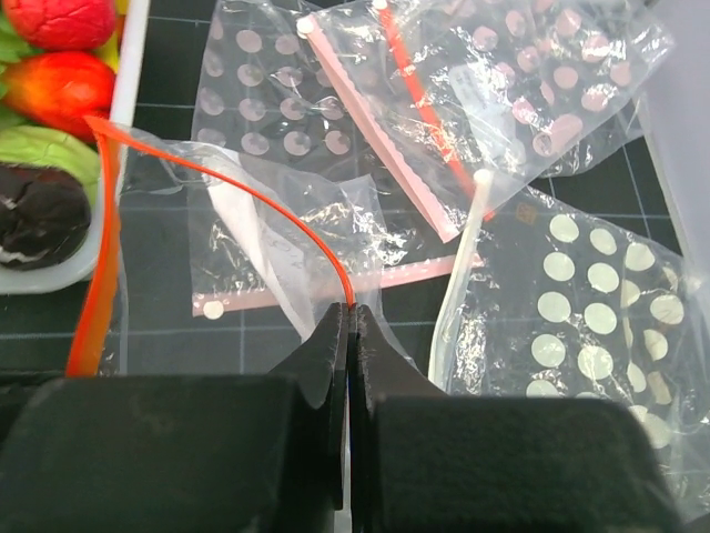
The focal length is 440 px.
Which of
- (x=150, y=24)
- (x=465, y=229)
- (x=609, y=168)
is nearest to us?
(x=465, y=229)

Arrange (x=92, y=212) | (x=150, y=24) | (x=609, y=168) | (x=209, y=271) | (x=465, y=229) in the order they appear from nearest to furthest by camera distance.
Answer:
1. (x=92, y=212)
2. (x=209, y=271)
3. (x=465, y=229)
4. (x=150, y=24)
5. (x=609, y=168)

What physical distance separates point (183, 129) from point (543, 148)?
1.134 ft

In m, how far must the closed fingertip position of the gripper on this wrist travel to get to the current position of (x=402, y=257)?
0.250

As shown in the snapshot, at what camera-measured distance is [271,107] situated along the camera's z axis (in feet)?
1.391

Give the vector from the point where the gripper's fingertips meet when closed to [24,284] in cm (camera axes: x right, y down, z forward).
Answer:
(-18.1, -0.8, 8.9)

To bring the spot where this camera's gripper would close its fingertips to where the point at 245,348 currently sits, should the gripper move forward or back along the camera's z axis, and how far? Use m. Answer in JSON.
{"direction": "forward", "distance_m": 0.200}

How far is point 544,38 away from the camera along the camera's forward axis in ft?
1.447

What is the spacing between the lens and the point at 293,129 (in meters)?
0.420

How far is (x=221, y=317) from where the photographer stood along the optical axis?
0.354m

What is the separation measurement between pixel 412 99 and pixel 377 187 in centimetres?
9.4

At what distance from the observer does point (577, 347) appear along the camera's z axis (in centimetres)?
39.2

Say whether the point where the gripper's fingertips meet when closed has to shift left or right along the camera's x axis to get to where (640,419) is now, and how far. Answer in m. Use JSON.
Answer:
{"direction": "right", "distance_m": 0.025}

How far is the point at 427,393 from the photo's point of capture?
0.254 ft

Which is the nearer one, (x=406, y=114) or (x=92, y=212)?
(x=92, y=212)

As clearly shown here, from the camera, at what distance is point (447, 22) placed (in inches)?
16.63

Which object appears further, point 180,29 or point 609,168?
point 609,168

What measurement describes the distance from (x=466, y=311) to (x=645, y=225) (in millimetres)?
241

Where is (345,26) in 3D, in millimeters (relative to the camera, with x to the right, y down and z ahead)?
(-11, -237, 427)

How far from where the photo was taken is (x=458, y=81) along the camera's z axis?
1.386ft

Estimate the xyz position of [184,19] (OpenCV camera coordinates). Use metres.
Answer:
(-0.177, -0.254, 0.442)

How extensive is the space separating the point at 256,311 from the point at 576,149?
0.357m

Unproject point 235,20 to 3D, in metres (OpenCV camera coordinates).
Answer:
(-0.119, -0.241, 0.423)

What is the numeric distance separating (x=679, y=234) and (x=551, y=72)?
224mm

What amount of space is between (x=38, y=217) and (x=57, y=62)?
0.132m

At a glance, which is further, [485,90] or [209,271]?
[485,90]

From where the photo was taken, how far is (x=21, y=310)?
33.0cm
